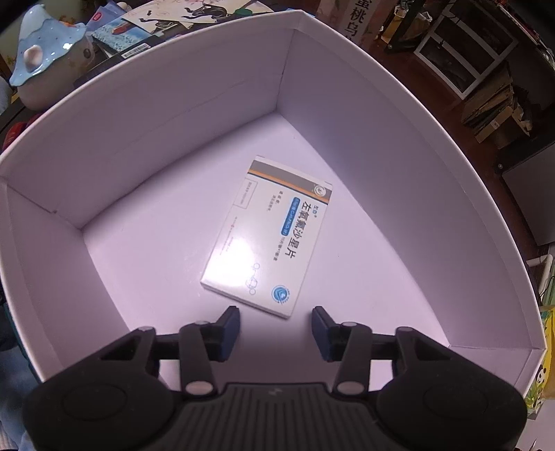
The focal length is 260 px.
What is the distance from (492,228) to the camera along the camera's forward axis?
107mm

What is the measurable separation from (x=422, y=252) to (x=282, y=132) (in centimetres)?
15.6

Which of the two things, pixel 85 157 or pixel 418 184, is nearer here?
pixel 85 157

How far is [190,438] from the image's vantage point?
40 millimetres

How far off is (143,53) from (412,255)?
22.6cm

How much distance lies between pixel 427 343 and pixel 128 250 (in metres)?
0.193

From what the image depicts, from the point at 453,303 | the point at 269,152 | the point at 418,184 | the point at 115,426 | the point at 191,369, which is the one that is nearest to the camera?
the point at 115,426

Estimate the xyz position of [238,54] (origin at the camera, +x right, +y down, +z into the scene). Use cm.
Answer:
(-2.3, -12.5, 12.7)

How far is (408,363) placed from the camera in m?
0.064

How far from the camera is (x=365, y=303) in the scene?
0.639ft

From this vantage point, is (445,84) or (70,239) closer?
(70,239)

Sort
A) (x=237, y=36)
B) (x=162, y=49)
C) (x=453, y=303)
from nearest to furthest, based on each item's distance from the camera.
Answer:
1. (x=162, y=49)
2. (x=237, y=36)
3. (x=453, y=303)

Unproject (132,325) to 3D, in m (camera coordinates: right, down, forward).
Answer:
(-0.105, 0.054, 0.163)

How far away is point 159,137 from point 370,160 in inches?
5.89

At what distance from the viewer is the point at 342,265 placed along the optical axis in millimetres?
198

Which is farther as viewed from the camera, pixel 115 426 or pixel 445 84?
pixel 445 84

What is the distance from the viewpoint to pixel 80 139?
102mm

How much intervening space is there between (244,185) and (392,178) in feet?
0.341

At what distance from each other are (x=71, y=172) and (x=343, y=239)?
8.00 inches

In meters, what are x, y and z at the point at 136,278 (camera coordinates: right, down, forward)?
(-0.102, 0.019, 0.169)

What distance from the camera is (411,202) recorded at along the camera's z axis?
0.514 ft

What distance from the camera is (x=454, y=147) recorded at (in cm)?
10.3

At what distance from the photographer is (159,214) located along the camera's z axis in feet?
0.595
